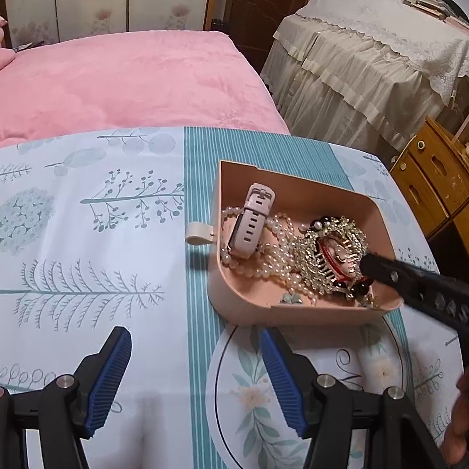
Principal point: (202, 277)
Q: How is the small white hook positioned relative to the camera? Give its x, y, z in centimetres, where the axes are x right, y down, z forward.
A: (0.2, -2.0, 19.4)
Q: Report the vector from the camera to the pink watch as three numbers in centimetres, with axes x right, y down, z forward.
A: (3.9, -2.5, 18.0)
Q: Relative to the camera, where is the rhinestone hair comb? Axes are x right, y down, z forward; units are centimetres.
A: (10.0, 0.2, 21.1)
